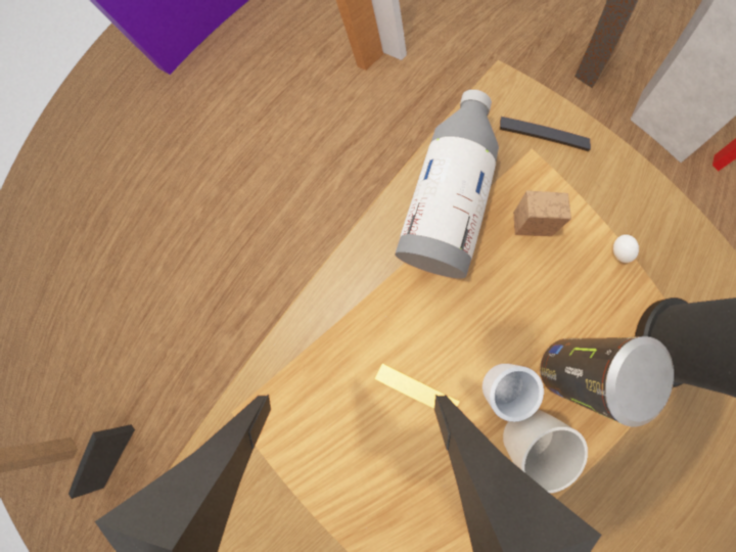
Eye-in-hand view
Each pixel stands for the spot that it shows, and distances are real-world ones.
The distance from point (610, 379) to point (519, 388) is 5 inches.
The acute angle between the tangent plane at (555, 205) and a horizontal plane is 0°.
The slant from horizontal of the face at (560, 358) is 90°.
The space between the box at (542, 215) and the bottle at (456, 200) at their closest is 1 inch.
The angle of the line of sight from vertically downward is 14°.
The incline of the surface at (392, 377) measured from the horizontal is 0°.
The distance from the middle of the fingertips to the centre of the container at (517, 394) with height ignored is 4 inches.
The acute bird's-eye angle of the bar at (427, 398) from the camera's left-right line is 27°.
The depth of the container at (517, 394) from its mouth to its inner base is 2 inches.
